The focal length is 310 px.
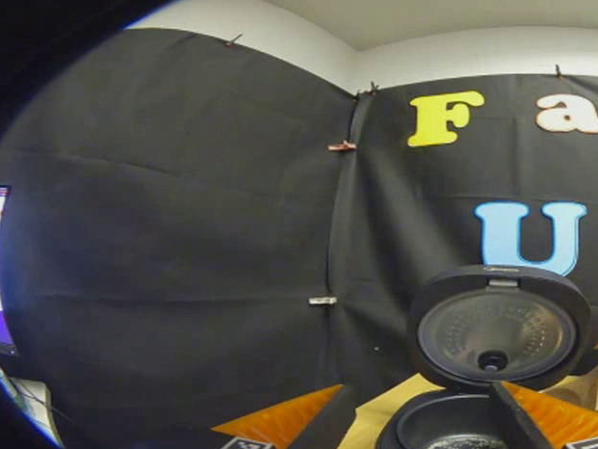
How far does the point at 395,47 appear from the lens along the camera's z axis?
1349 millimetres

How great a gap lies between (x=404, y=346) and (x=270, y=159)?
87.5cm

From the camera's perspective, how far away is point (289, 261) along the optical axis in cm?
107.3

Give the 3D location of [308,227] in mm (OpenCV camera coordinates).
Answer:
(35, 14, 1124)

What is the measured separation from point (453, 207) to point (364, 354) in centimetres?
68.6

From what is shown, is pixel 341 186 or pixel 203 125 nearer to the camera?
pixel 203 125

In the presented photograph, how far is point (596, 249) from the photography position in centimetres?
54.2

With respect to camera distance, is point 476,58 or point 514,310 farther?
point 476,58

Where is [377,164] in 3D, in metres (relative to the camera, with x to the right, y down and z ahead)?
(0.276, -0.255, 1.088)

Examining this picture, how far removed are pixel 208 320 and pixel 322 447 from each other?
2.917ft

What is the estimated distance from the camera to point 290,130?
43.75 inches

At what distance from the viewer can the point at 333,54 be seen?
1.436 metres

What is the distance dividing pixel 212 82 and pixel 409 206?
863 mm

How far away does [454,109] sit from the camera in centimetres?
92.2

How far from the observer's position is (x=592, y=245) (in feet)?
1.813

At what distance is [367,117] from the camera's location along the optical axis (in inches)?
46.88

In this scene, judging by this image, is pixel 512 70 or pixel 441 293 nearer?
pixel 441 293
